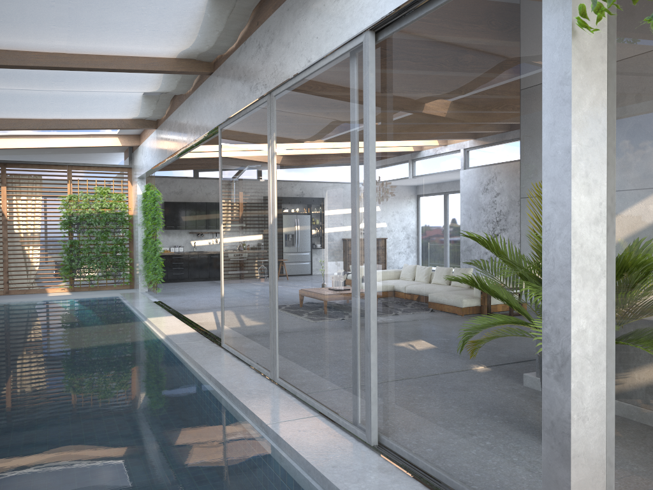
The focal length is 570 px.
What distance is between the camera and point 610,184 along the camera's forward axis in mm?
2378

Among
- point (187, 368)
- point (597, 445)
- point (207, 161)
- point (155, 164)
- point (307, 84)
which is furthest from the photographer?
point (207, 161)

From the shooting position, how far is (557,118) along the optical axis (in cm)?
231

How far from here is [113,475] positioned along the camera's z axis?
3.48 meters

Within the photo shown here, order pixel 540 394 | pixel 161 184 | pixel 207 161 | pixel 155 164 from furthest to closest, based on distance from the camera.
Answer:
pixel 161 184 → pixel 207 161 → pixel 155 164 → pixel 540 394

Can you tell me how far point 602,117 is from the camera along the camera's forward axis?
233 centimetres

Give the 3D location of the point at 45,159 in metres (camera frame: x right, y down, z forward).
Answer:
(-6.71, -2.05, 13.50)

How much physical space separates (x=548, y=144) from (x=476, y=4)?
97 centimetres

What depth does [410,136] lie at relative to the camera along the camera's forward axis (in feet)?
11.2

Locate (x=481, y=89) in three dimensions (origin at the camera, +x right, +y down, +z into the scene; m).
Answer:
(0.78, -0.79, 2.85)

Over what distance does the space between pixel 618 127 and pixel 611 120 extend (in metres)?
0.11

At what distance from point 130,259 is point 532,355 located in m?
13.1

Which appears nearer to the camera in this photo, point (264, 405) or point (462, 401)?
point (462, 401)

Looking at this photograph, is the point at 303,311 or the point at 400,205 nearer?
the point at 400,205

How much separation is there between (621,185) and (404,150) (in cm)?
133

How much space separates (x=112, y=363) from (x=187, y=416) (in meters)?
2.30

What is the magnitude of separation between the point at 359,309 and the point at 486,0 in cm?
204

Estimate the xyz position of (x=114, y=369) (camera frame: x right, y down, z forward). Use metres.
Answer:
(-2.31, 1.36, 6.17)

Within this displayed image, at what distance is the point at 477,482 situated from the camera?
9.62 ft

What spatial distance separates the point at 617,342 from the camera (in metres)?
2.48

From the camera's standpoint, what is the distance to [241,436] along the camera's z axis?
413cm

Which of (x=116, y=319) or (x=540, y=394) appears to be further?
(x=116, y=319)

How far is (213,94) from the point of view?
709cm
